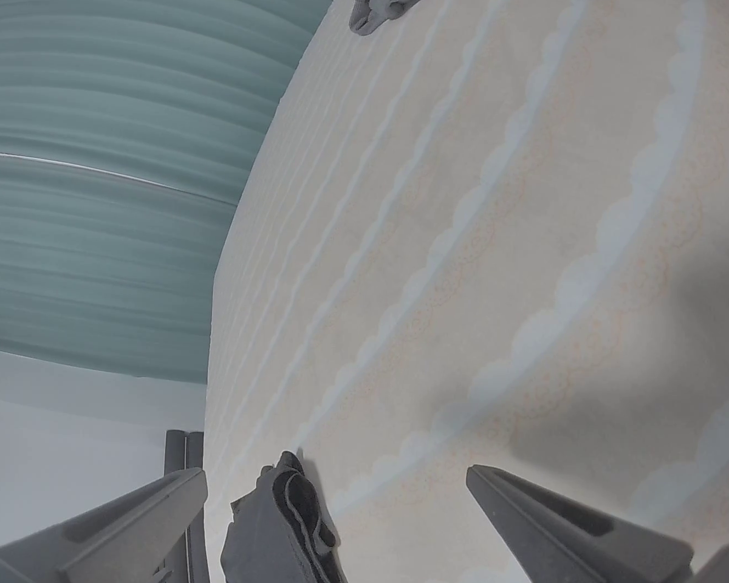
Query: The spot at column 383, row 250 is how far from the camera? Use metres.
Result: Approximately 0.213 metres.
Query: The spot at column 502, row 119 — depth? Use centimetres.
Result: Around 14.9 centimetres.
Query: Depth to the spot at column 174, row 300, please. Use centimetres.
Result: It's about 168.9 centimetres away.
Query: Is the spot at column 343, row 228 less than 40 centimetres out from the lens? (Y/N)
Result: Y
